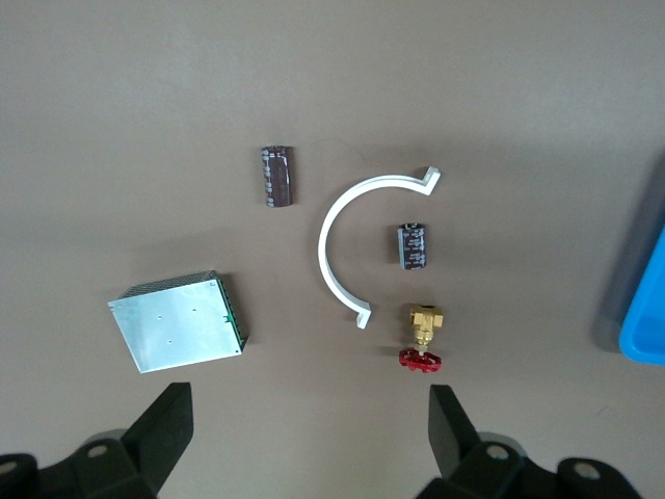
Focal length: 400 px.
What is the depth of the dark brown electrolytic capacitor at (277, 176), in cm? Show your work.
True size ≈ 6.1 cm
Endpoints: (276, 145), (278, 206)
Size in pixels = sqrt((278 - 276)^2 + (206 - 145)^2) = 61 px
Distance = focal length * true size / size in pixels = 400 * 6.1 / 61 = 40.0 cm
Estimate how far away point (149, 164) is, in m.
0.436
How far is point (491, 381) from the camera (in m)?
0.525
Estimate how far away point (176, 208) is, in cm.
45.3
